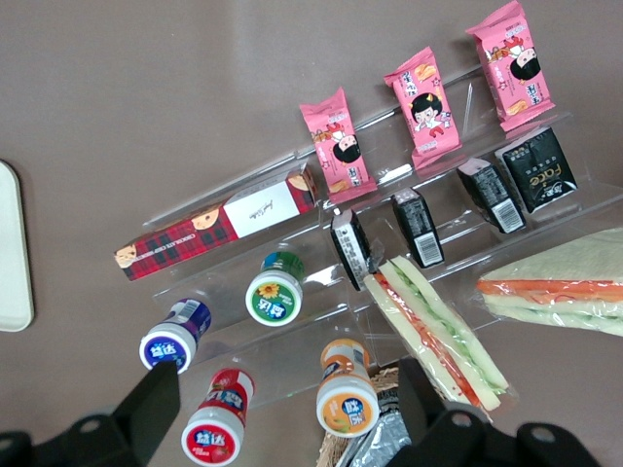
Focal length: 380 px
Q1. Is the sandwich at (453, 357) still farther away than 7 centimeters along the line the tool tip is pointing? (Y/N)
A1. Y

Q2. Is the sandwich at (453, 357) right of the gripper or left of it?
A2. To center on the sandwich at (453, 357), the arm must translate right.

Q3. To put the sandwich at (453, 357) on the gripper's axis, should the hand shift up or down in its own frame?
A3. For pointing at the sandwich at (453, 357), the required vertical shift in gripper coordinates is down.

